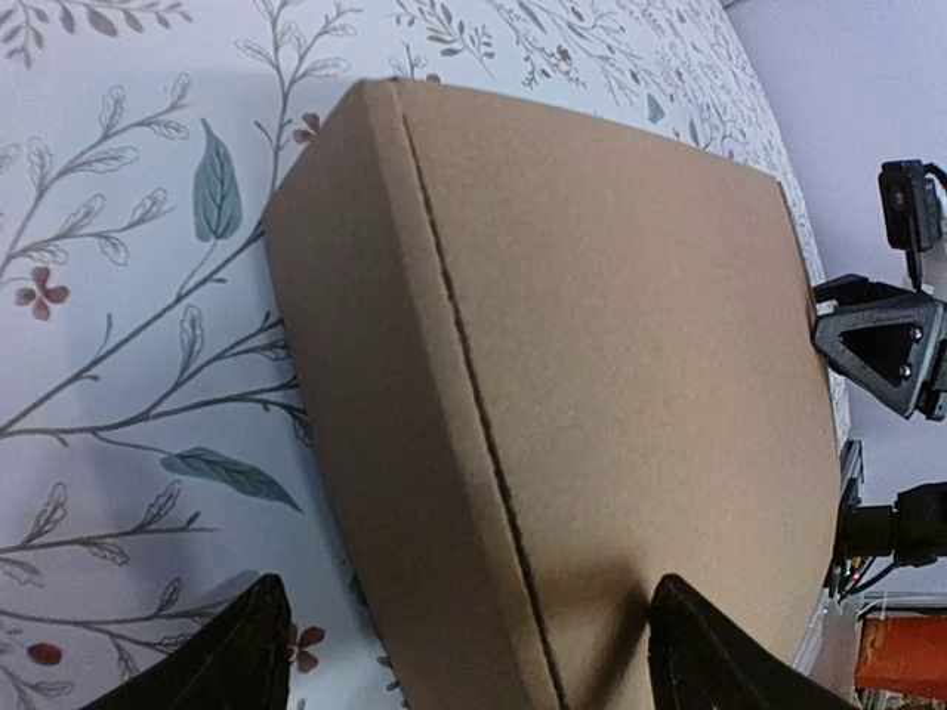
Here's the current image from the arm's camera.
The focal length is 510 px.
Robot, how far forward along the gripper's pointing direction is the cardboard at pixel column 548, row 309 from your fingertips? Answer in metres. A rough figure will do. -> 0.02 metres
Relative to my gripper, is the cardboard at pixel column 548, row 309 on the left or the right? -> right
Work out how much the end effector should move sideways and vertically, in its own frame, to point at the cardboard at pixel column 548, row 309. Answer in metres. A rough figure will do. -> right by 0.01 metres, up by 0.06 metres
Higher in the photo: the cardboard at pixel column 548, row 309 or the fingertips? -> the cardboard at pixel column 548, row 309
